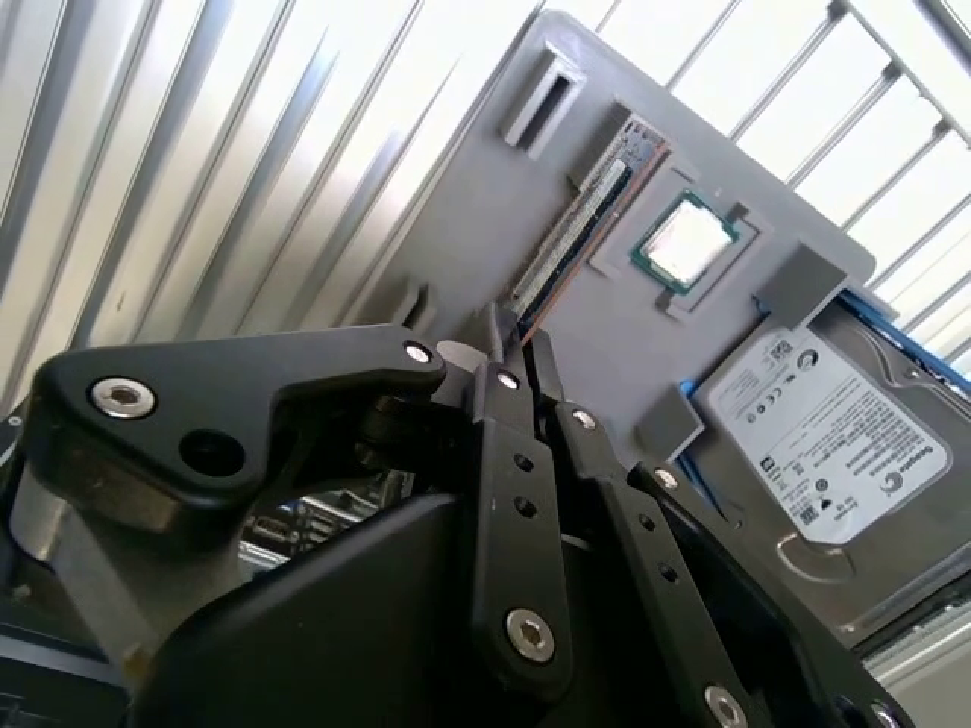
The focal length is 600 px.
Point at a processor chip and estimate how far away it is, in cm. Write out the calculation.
Pixel: (678, 249)
Opposite edges: (656, 276), (712, 213)
Size in pixels = sqrt((712 - 656)**2 + (276 - 213)**2) = 84 px
Actual size ~ 3.6 cm
Distance = focal length * actual size / size in pixels = 600 * 3.6 / 84 = 25.7 cm
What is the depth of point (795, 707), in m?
0.078
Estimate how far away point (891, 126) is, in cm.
26.4
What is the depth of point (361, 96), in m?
0.240
